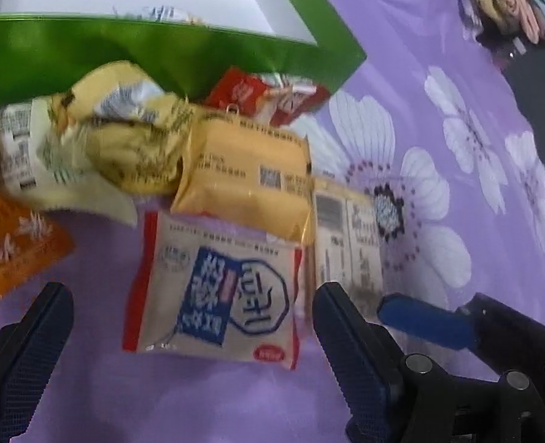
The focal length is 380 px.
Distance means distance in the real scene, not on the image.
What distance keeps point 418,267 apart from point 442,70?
17.29 inches

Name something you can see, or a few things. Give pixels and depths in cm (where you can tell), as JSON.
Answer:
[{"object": "red packet", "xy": [260, 92], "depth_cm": 21.6}, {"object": "yellow-orange pack", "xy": [248, 172], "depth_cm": 20.5}, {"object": "green box", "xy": [137, 55], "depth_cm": 17.7}, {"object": "white-and-blue packet", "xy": [217, 288], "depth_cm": 18.4}, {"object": "clear labelled pack", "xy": [349, 239]}]

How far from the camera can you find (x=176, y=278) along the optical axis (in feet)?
0.575

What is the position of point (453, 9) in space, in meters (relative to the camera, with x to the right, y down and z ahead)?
(0.408, -0.423, 0.644)

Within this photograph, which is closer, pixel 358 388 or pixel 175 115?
pixel 358 388

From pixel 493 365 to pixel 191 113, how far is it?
20.5 cm

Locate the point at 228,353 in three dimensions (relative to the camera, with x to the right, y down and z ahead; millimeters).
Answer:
(-19, 63, 172)

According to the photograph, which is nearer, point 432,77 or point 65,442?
point 65,442

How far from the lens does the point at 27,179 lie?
0.447 feet

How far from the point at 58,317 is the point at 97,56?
138 millimetres

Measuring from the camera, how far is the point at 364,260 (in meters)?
0.237

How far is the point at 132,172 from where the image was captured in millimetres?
161

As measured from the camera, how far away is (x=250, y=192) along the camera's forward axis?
20.0 centimetres

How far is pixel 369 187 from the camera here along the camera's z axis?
30.1cm

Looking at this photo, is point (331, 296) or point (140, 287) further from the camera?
point (140, 287)

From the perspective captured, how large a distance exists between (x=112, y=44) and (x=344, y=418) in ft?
0.798

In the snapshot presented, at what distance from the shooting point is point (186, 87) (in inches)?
8.59

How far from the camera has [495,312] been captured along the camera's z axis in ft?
0.588
